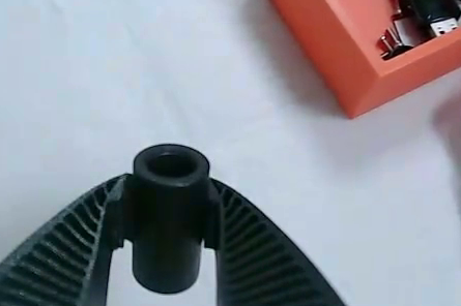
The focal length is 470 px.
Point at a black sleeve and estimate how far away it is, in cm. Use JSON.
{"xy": [168, 247], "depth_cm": 12.7}
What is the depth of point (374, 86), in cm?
20.0
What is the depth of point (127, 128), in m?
0.245
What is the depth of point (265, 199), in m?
0.225
